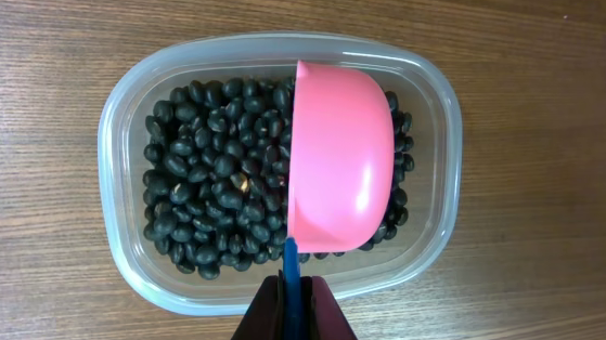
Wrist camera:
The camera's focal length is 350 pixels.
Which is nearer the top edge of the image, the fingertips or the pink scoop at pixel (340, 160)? the pink scoop at pixel (340, 160)
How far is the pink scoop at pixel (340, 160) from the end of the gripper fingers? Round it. approximately 0.04 m
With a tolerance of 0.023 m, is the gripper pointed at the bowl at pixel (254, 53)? no
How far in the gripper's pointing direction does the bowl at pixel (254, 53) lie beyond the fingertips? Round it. approximately 0.07 m
